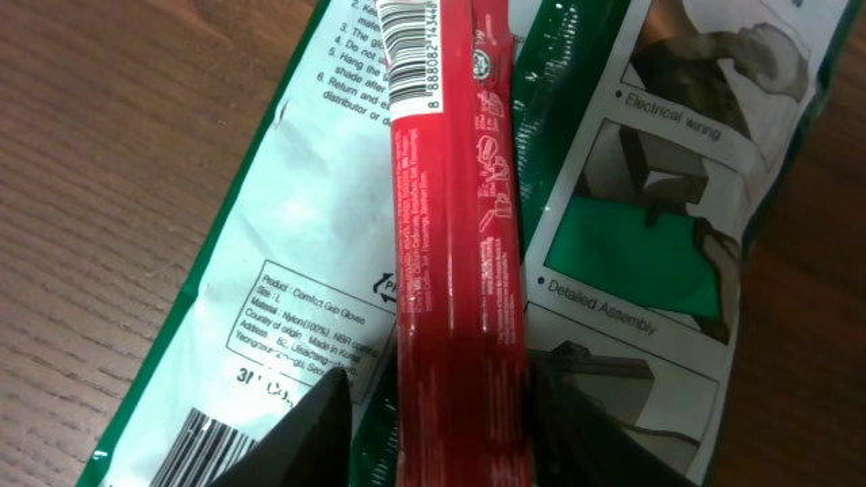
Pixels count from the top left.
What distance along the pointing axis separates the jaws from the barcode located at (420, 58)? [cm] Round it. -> ~3 cm.
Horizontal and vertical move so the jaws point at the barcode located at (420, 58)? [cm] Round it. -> 0 cm left, then 7 cm up.
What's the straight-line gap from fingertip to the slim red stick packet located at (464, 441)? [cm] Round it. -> ~1 cm.
